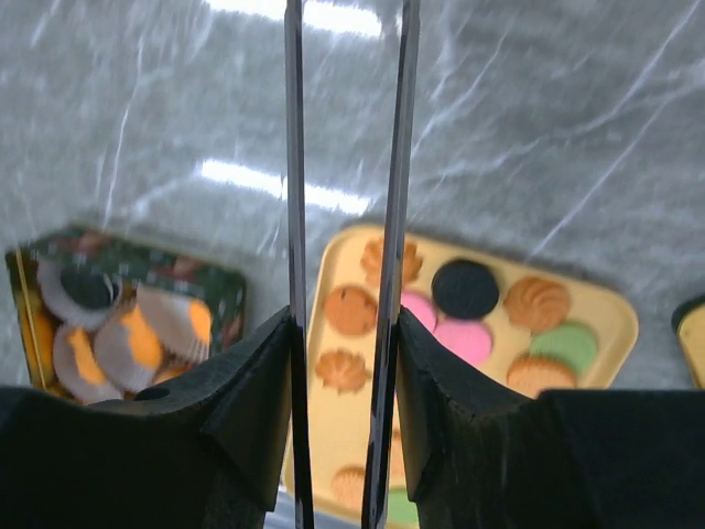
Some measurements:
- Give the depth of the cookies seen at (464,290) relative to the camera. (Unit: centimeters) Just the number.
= 29.8
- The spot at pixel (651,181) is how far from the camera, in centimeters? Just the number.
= 25.9
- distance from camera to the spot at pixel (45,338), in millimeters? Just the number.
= 373
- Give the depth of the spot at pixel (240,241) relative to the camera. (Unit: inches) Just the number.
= 13.2
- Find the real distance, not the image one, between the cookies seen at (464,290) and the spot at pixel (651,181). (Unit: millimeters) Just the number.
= 131
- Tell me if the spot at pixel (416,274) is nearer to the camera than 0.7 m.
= Yes.
